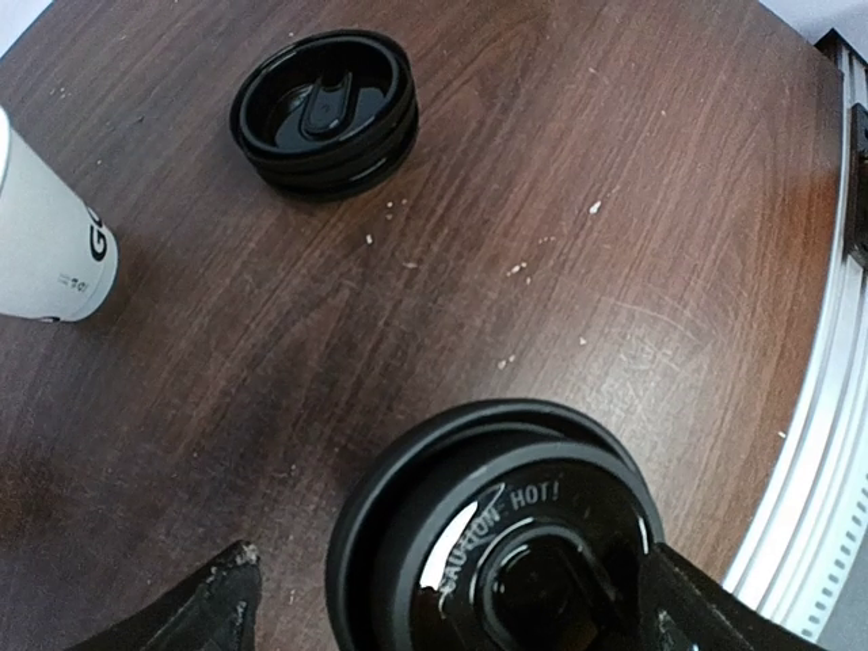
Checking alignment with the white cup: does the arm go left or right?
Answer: Left for the white cup.
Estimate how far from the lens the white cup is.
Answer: Around 153 mm.
